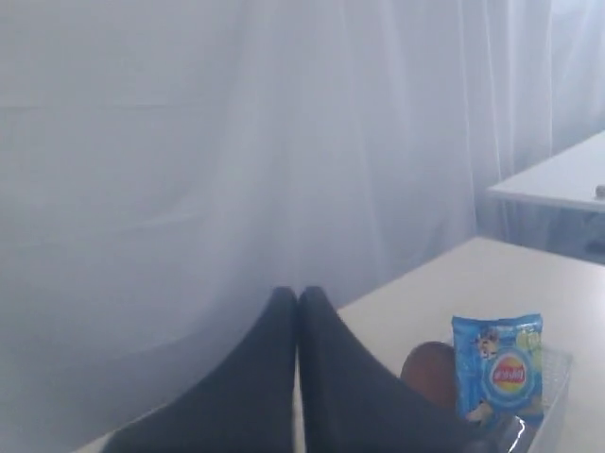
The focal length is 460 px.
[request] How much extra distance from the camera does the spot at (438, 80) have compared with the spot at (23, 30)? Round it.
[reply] 53 cm.
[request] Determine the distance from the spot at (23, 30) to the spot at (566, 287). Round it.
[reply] 99 cm.
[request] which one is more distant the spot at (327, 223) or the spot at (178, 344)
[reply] The spot at (327, 223).
